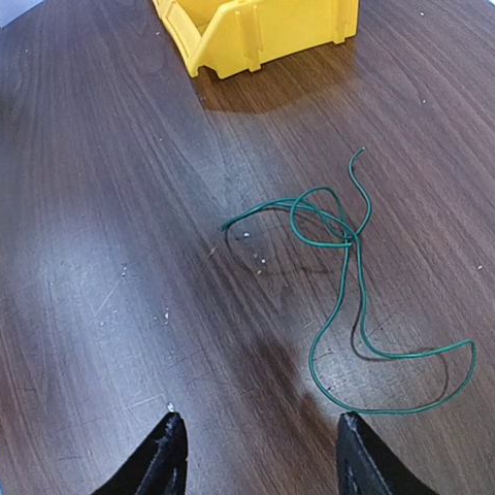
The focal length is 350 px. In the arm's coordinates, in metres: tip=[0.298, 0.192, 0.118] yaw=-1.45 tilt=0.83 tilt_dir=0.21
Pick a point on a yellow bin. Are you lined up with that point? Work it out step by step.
Yellow bin: pixel (233, 36)
Spot straight below the gripper: (280, 410)
Offset right in the image ≈ -0.022 m
Offset up in the image ≈ 0.267 m
Image right, in the arm's axes = (cos(yaw), sin(yaw)) = (cos(-1.45), sin(-1.45)) = (0.121, -0.993)
Image up, in the arm's axes = (-sin(yaw), cos(yaw)) = (0.993, 0.121)
Move = offset right * image right + offset up * image up = -0.022 * (0.121, -0.993) + 0.267 * (0.993, 0.121) = (0.262, 0.054) m
New position = tip + move = (0.298, 0.192) + (0.262, 0.054) = (0.560, 0.246) m
Length of the move = sqrt(0.262^2 + 0.054^2) = 0.268 m
Lined up (within 0.02 m)? 0.268 >= 0.02, so no
